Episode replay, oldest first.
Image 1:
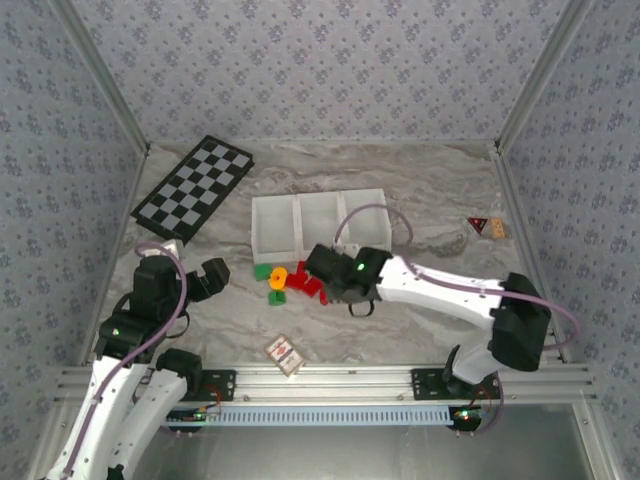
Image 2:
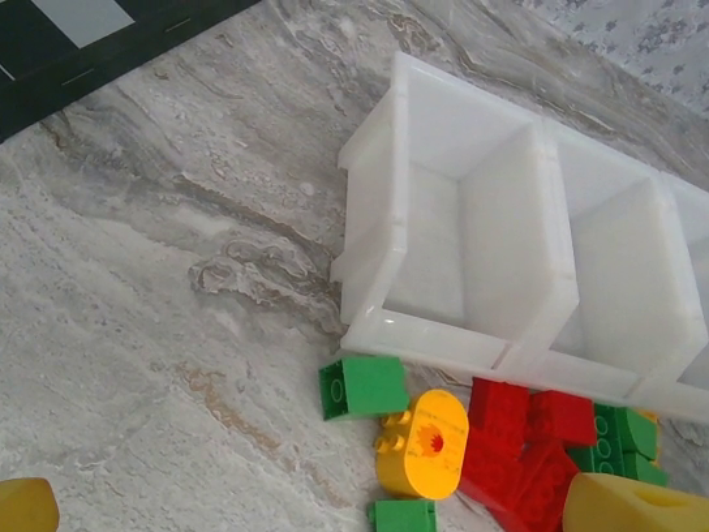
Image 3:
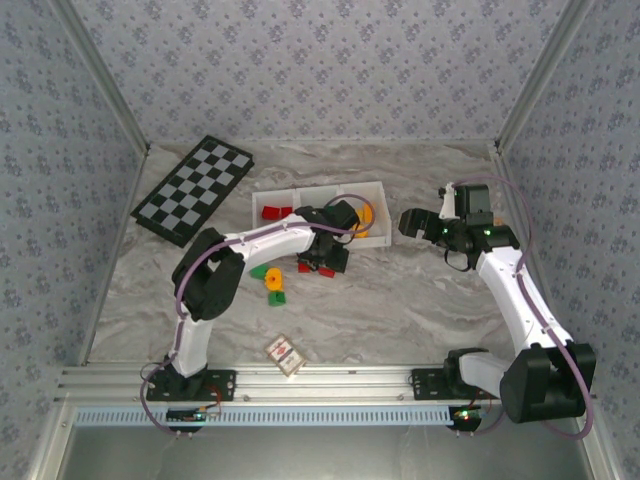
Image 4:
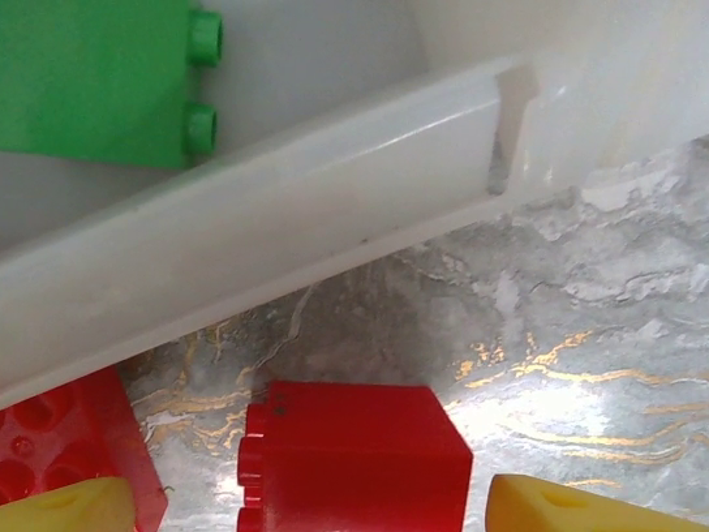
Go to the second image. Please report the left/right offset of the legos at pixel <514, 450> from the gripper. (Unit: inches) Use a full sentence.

In the left-right direction, the legos at pixel <514, 450> is displaced from the claw by 5.3 in to the right.

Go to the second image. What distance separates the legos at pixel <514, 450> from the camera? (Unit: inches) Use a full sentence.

From where the picture was taken, the legos at pixel <514, 450> is about 12.9 in away.

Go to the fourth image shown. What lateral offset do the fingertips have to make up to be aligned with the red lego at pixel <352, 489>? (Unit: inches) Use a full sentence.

Relative to the jaws, the side-to-side position of the red lego at pixel <352, 489> is 0.3 in to the right.

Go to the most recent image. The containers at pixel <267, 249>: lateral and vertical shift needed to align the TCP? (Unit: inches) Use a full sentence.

The gripper is lined up with the containers at pixel <267, 249> once it moves 0.2 in to the left and 1.9 in up.

